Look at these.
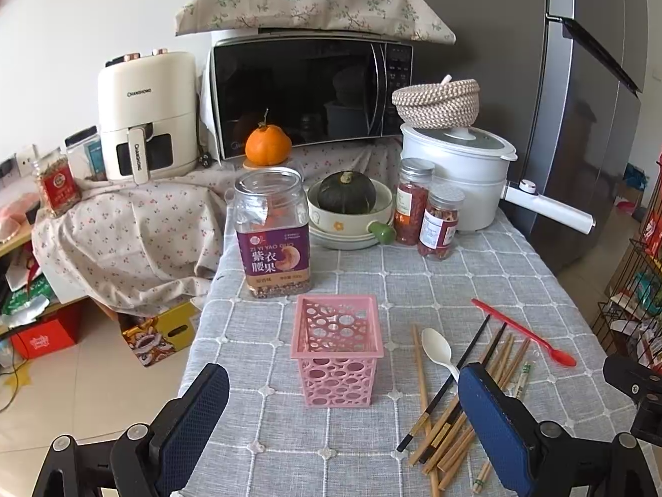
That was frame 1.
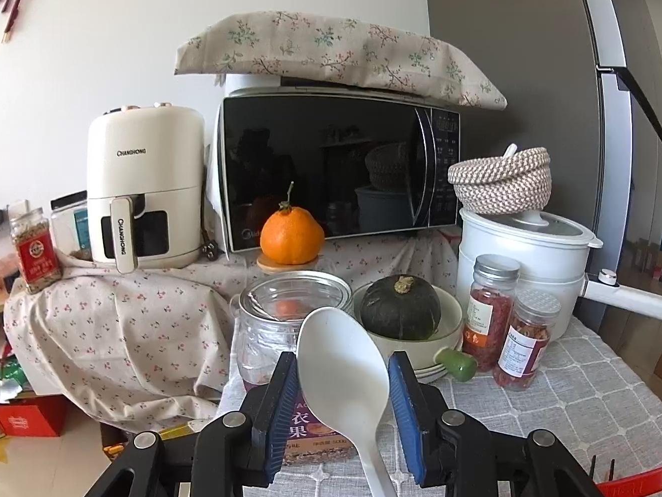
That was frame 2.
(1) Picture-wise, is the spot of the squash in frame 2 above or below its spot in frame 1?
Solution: Below
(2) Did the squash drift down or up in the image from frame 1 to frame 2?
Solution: Down
